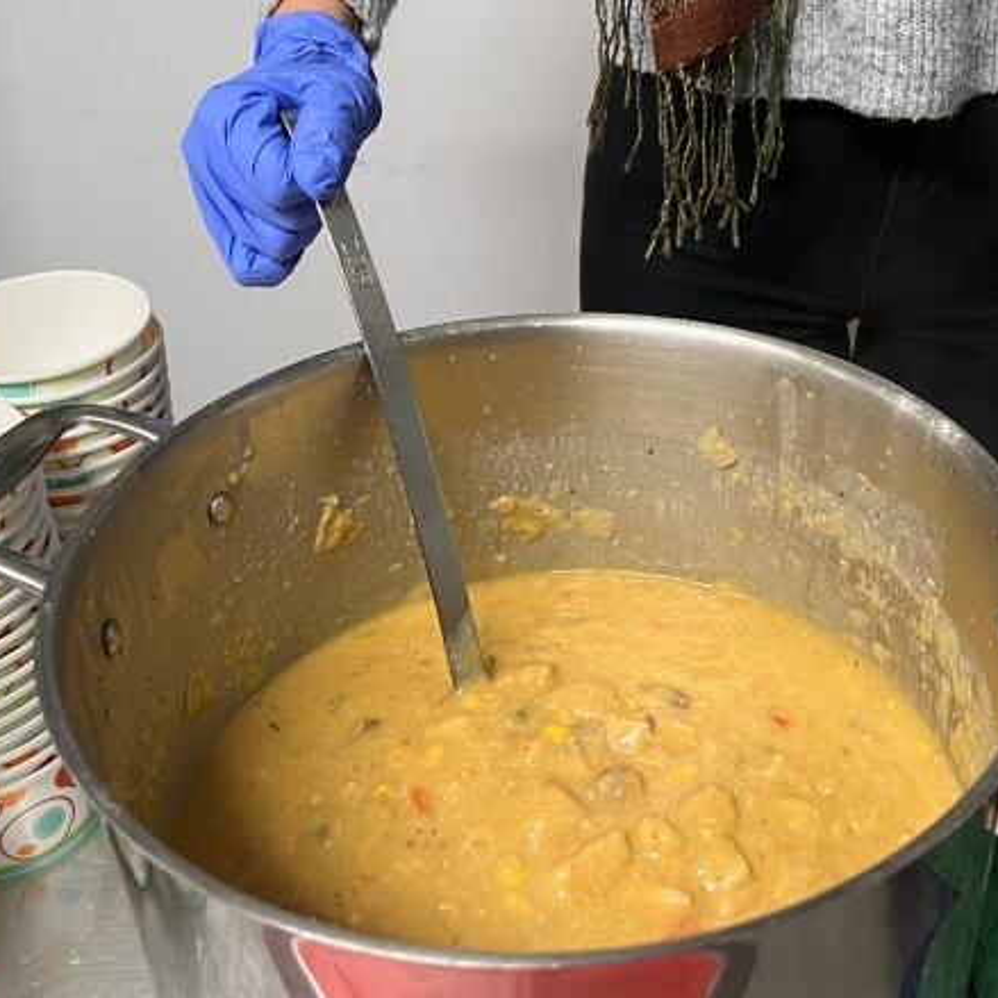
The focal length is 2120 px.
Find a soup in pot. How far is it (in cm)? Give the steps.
Position in the image: (569, 769)
Endpoints: (187, 796), (937, 742)
Size in the image = sqrt((937 - 187)**2 + (796 - 742)**2) = 752 px
Real size ~ 32.8 cm
Depth = focal length * real size / size in the image = 2120 * 32.8 / 752 = 92.5 cm
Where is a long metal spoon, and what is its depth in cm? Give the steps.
Position in the image: (408, 437)
Endpoints: (285, 119), (471, 683)
Size in the image = sqrt((471 - 285)**2 + (683 - 119)**2) = 594 px
Real size ~ 25.2 cm
Depth = focal length * real size / size in the image = 2120 * 25.2 / 594 = 89.9 cm
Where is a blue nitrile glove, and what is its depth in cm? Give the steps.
Position in the image: (262, 151)
Endpoints: (233, 276), (328, 17)
Size in the image = sqrt((328 - 233)**2 + (276 - 17)**2) = 276 px
Real size ~ 11.9 cm
Depth = focal length * real size / size in the image = 2120 * 11.9 / 276 = 91.4 cm
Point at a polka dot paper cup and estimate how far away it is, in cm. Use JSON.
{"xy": [57, 364], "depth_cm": 88.9}
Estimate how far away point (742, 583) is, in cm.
104.5
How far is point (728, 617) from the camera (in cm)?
103.7
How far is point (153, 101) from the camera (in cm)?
159.9
